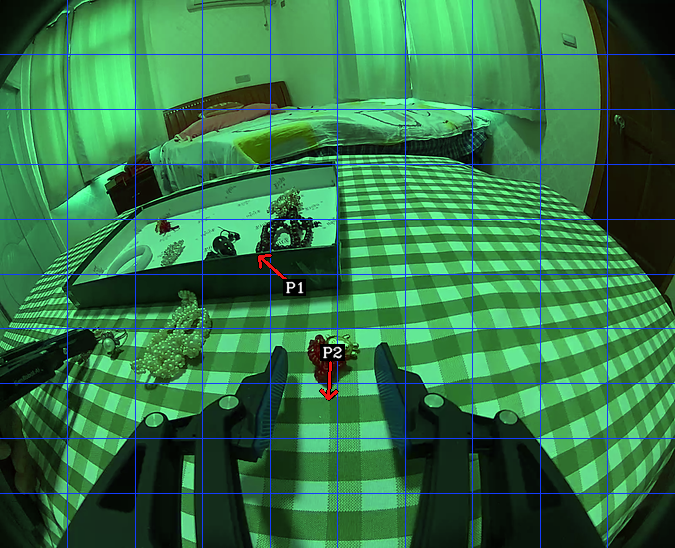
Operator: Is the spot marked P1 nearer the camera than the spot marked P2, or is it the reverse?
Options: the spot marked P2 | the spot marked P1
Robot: the spot marked P2
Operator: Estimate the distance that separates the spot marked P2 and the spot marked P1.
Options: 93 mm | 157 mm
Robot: 93 mm
